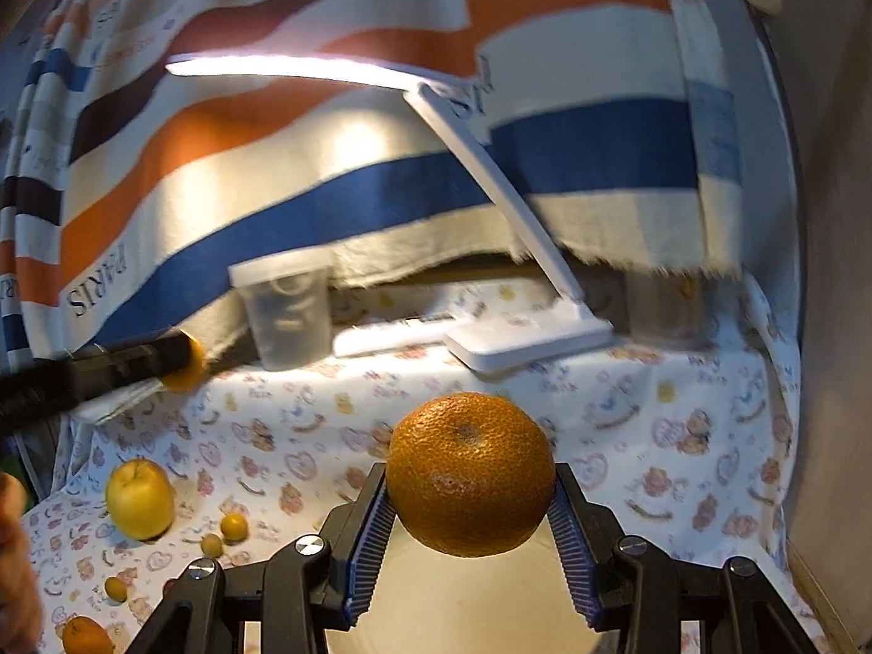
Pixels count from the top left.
Which one is deeper in the image, the large orange @ (469, 472) or the white desk lamp @ (527, 332)?
The white desk lamp
How wide is the large orange @ (469, 472), for grasping purposes?
Roughly 4.6 cm
Between the large orange @ (469, 472) and the white desk lamp @ (527, 332), what's the distance?
Roughly 21.0 cm
